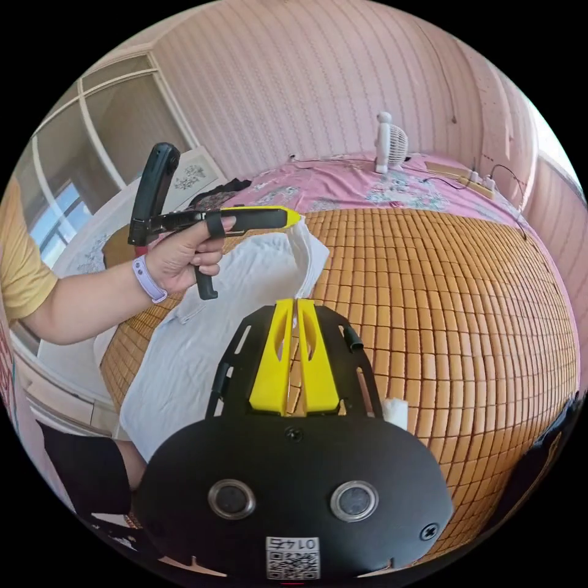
range to the spot at column 224, row 292	44 cm.
the spot at column 142, row 338 observed depth	44 cm.
nearest pick (the spot at column 328, row 216, the spot at column 211, row 368)	The spot at column 211, row 368.
viewer distance to the spot at column 321, row 294	34 cm.
